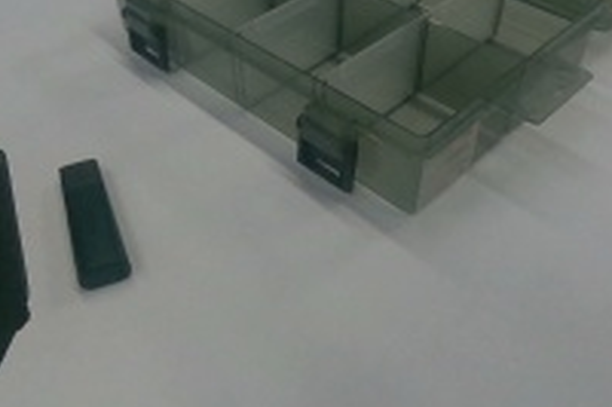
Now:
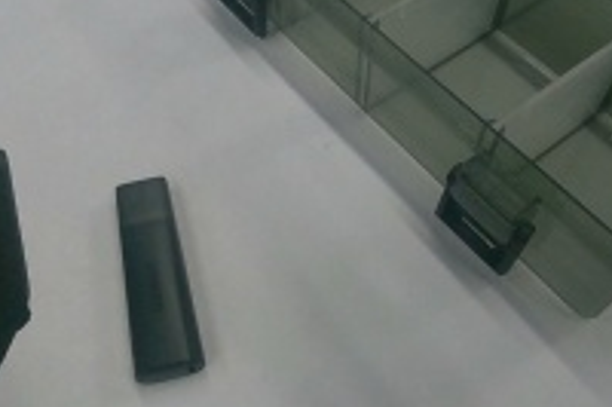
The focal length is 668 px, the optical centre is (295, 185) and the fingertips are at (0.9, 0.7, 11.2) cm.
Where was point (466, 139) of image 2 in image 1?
[304, 93]
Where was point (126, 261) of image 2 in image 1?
[69, 215]
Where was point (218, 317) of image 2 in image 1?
[140, 244]
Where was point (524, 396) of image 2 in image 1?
[369, 265]
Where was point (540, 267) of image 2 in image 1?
[372, 182]
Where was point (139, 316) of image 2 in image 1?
[79, 243]
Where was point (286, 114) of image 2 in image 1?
[187, 118]
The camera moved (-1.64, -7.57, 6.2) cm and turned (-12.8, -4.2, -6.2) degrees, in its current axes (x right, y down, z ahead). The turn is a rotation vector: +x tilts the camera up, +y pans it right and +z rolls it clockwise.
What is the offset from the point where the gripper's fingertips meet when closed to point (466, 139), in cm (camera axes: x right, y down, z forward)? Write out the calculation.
Same point in image 1: (304, 93)
Lens distortion: small
With the camera's turn undone = (304, 93) rotated by (12.8, 4.2, 6.2) degrees = (374, -63)
Disparity in y = -63 - 139 = -202 px
Pixels from centre = -63 - 185 = -248 px
Depth = (focal length * move down - pixels from centre * move ahead) / disparity = (668 * (-7.57) - (-248) * 6.2) / (-202) = (-5056.76 - (-1537.6)) / (-202) = -3519.16 / (-202) = 17.4 cm
Right of the camera = (x - centre x) * depth / focal length = (466 - 295) * 17.4 / 668 = 4.5 cm
Down from the camera = (y - centre y) * depth / focal length = (139 - 185) * 17.4 / 668 = -1.2 cm
Offset = (right, down, depth) - fingertips = (4.5, -1.2, 17.4) - (0.9, 0.7, 11.2) = (3.6, -1.9, 6.2) cm
Would closing now pinch that exact spot? no
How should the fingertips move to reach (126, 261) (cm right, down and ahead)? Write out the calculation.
Same point in image 1: (69, 215)
Lens distortion: small
With the camera's turn undone = (69, 215) rotated by (12.8, 4.2, 6.2) degrees = (125, 44)
Disparity in y = 44 - 261 = -217 px
Pixels from centre = 44 - 185 = -141 px
Depth = (focal length * move down - pixels from centre * move ahead) / disparity = (668 * (-7.57) - (-141) * 6.2) / (-217) = (-5056.76 - (-874.2)) / (-217) = -4182.56 / (-217) = 19.3 cm
Right of the camera = (x - centre x) * depth / focal length = (126 - 295) * 19.3 / 668 = -4.9 cm
Down from the camera = (y - centre y) * depth / focal length = (261 - 185) * 19.3 / 668 = 2.2 cm
Offset = (right, down, depth) - fingertips = (-4.9, 2.2, 19.3) - (0.9, 0.7, 11.2) = (-5.8, 1.5, 8.1) cm
Would closing now pinch that exact spot? no
